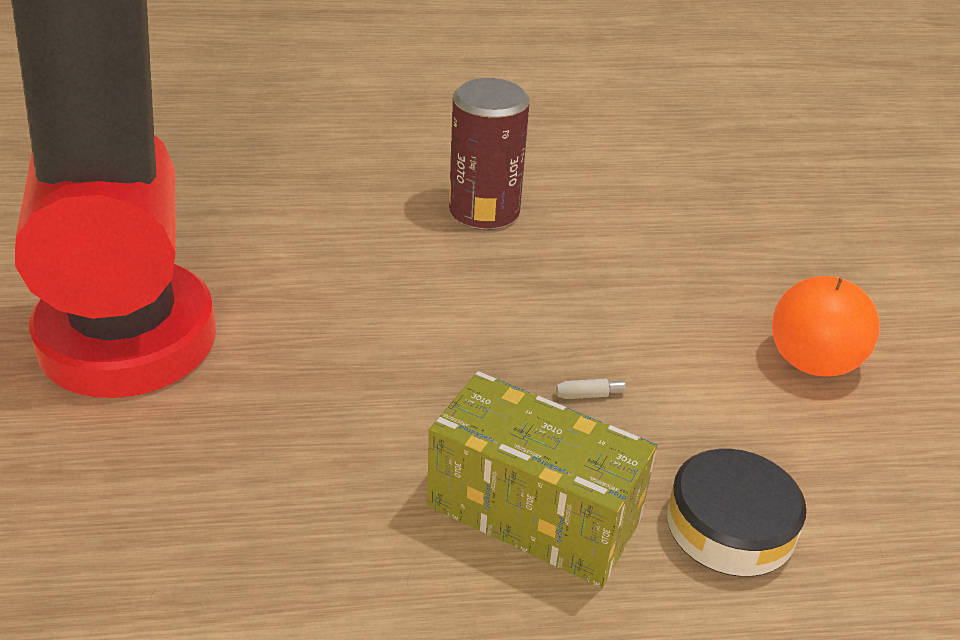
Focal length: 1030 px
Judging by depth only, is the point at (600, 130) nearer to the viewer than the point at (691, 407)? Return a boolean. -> false
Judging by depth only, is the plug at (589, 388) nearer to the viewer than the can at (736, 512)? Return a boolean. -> false
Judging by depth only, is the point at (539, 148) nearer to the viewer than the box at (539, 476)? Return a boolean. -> false
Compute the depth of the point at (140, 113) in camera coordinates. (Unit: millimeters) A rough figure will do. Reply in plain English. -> About 663 millimeters from the camera.
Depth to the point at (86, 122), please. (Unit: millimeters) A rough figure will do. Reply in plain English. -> I'd say 641 millimeters.
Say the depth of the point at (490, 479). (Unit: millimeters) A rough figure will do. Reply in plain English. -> The depth is 640 millimeters.
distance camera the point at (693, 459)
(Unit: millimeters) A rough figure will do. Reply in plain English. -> The depth is 686 millimeters.
